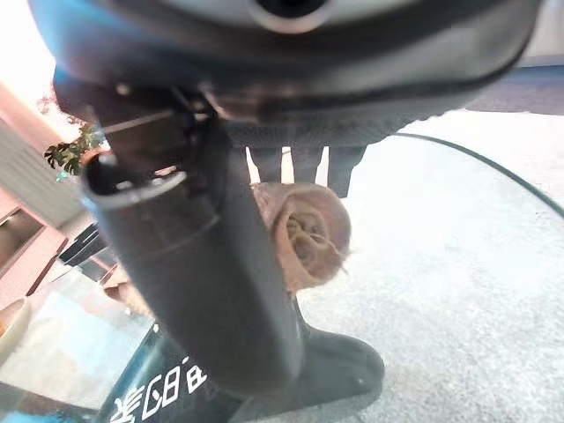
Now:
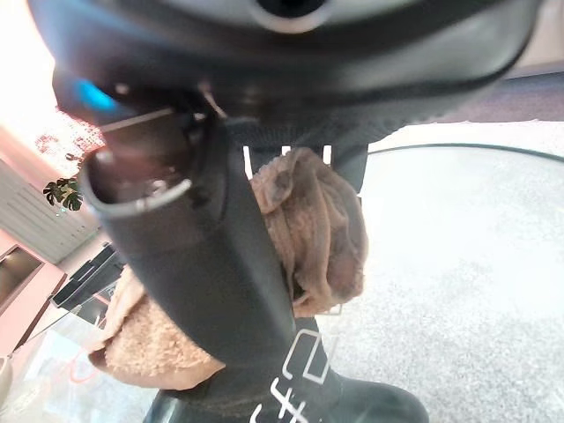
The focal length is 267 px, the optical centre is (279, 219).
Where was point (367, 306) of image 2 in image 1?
[346, 277]
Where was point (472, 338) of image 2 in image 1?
[433, 307]
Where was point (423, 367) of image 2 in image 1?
[388, 328]
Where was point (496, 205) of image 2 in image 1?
[475, 192]
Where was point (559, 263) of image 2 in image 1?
[520, 247]
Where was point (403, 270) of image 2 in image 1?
[382, 247]
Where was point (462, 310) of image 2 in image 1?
[428, 283]
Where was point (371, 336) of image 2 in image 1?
[347, 302]
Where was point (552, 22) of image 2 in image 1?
[551, 16]
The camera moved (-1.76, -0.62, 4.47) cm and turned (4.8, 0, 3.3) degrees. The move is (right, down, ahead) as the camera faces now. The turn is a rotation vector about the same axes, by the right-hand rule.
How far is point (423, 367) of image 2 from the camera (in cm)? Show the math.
Match in image 1: (388, 328)
Lens distortion: small
Corrected for the turn = (388, 328) rotated by (-4.8, 0, -3.3) degrees = (399, 348)
Disparity in x = 399 - 423 = -24 px
Pixels from centre = 399 - 279 = 120 px
Depth = (focal length × move right - pixels from centre × move ahead) / disparity = (267 × (-1.76) - 120 × 4.47) / (-24) = (-469.92 - 536.4) / (-24) = -1006.32 / (-24) = 41.9 cm
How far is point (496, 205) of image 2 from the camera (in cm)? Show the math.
Match in image 1: (475, 192)
Lens distortion: small
Corrected for the turn = (475, 192) rotated by (-4.8, 0, -3.3) degrees = (472, 203)
Disparity in x = 472 - 496 = -24 px
Pixels from centre = 472 - 279 = 193 px
Depth = (focal length × move right - pixels from centre × move ahead) / disparity = (267 × (-1.76) - 193 × 4.47) / (-24) = (-469.92 - 862.71) / (-24) = -1332.63 / (-24) = 55.5 cm
